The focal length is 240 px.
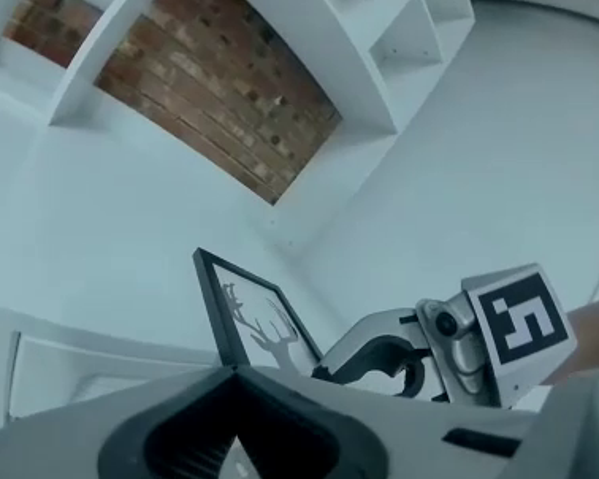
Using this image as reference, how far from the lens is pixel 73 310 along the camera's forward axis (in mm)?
102

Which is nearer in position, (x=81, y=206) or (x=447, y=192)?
(x=81, y=206)

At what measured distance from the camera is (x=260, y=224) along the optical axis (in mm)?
842

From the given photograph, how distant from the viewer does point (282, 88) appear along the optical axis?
2.458 feet

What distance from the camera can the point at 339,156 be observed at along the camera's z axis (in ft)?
2.671

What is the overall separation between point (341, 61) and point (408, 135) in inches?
13.24

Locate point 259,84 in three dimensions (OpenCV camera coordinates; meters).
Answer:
(-0.109, -0.503, 0.696)

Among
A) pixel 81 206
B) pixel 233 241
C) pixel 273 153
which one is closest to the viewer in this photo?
pixel 81 206

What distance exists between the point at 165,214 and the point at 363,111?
2.261 feet

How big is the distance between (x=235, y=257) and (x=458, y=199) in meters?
0.731

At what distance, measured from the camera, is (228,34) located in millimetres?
555

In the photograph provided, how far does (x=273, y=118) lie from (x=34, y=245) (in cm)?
82.1

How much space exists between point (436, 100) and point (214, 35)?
2.467 ft

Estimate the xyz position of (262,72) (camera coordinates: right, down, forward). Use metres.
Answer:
(-0.095, -0.538, 0.678)

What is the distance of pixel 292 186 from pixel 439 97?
2.055ft

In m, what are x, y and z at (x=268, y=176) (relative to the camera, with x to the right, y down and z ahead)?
(-0.114, -0.245, 0.915)

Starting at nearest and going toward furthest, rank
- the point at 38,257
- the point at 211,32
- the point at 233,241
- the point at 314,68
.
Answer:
the point at 38,257 → the point at 233,241 → the point at 211,32 → the point at 314,68

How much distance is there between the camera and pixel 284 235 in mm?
821

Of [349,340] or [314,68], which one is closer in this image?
[349,340]

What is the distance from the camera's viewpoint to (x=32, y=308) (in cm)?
7.7

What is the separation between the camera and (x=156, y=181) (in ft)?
1.293

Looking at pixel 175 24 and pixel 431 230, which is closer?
pixel 175 24

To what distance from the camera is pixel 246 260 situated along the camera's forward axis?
0.424 m
